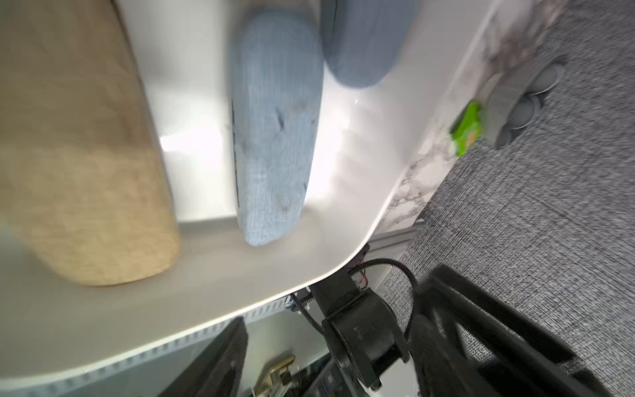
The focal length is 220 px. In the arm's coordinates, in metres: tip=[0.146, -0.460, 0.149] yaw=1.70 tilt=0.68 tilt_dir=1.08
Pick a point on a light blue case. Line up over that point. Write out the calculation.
Light blue case: pixel (275, 137)
Spot straight below the gripper: (240, 182)
Error right in the picture ≈ 0.028 m
Error up in the picture ≈ 0.025 m
Picture right, in the arm's axes = (cos(yaw), sin(yaw)) = (cos(1.70), sin(1.70)) = (-0.129, 0.992)
Picture up, in the arm's axes = (-sin(yaw), cos(yaw)) = (-0.992, -0.129)
Move = error right × picture right + error up × picture up = 0.028 × (-0.129, 0.992) + 0.025 × (-0.992, -0.129) = (-0.028, 0.025) m
New position = tip + move = (0.146, -0.460) + (-0.028, 0.025) = (0.118, -0.435) m
Length of the move = √((-0.028)² + 0.025²) = 0.038 m
Lined up already (within 0.02 m)? 0.038 ≥ 0.02, so no
